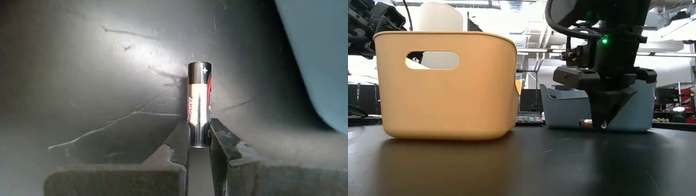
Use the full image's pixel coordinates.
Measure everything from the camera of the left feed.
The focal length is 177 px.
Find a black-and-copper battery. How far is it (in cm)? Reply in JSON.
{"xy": [198, 98], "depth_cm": 10.6}
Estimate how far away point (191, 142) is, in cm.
10.3
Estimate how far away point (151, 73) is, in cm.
12.3
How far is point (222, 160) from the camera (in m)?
0.071
